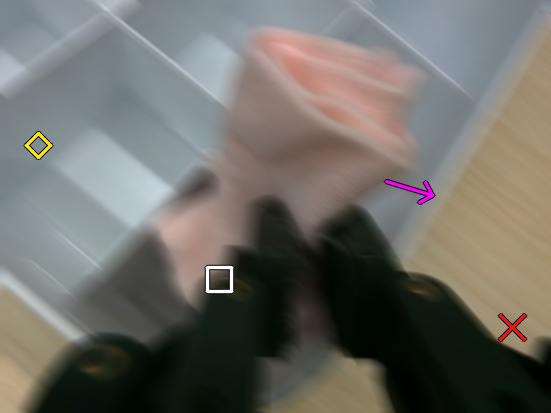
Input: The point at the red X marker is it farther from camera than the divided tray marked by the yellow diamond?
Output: Yes
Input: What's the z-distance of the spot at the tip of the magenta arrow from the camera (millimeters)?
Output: 110 millimetres
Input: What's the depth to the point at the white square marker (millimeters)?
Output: 70 millimetres
